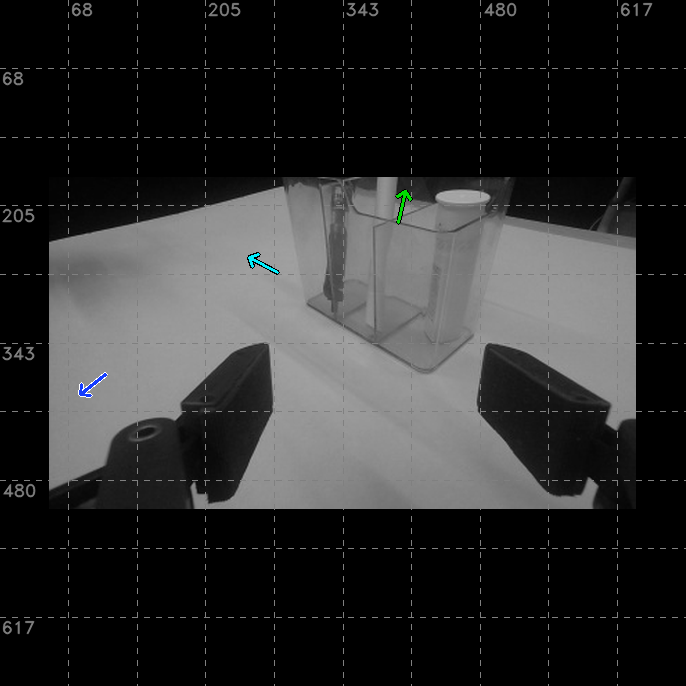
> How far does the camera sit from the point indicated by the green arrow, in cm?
19.5 cm
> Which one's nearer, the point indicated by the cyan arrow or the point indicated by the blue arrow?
the point indicated by the blue arrow
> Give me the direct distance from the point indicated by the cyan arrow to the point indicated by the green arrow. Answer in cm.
20.8 cm
